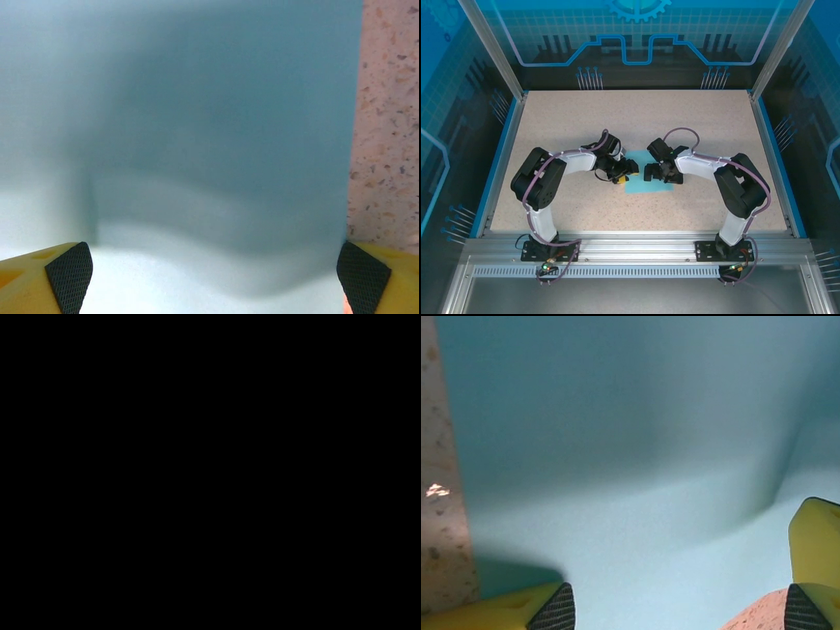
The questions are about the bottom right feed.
**Is the fingertip distance to the sheet @ 652,360 shorter than 0.1m? Answer yes or no.**
yes

